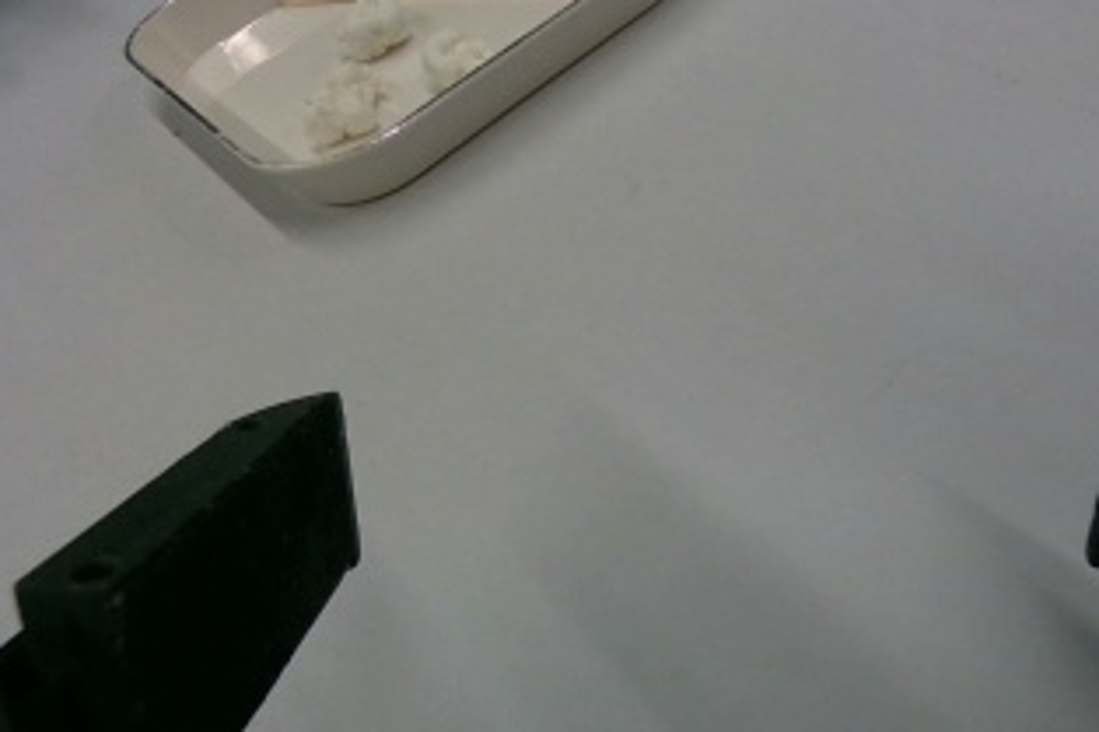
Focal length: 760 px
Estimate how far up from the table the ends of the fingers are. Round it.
2 cm
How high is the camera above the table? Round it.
11 cm
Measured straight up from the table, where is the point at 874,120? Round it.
0 cm
